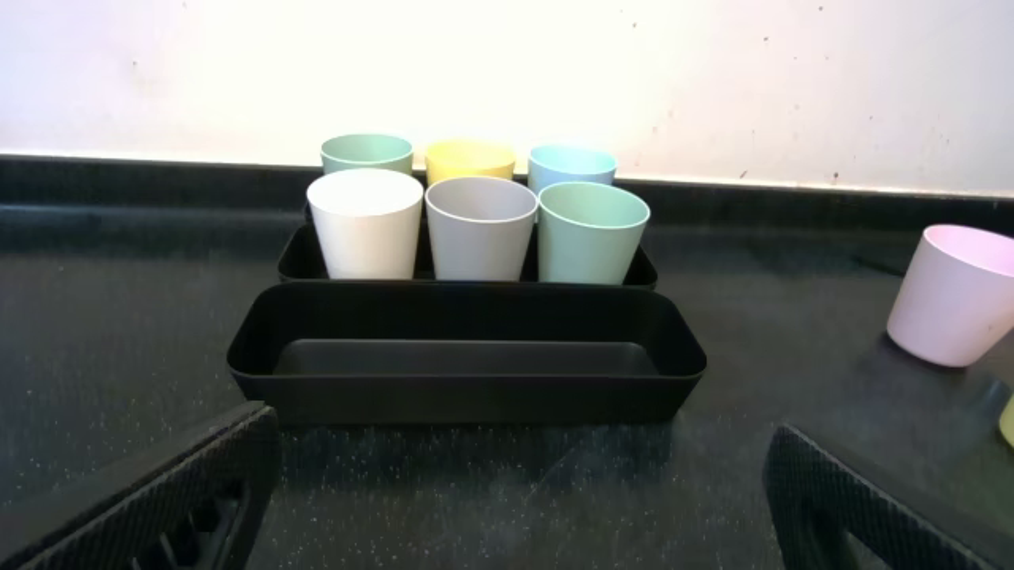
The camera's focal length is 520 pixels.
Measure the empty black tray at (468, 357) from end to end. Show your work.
Physical span ≈ 26.6 cm
Edge pixels: (228, 354), (702, 351)
Span in the image = √((702 - 228)² + (354 - 351)²) = 474 px
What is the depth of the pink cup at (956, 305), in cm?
38.7
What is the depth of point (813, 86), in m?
0.49
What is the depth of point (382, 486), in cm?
25.7
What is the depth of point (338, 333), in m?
0.34
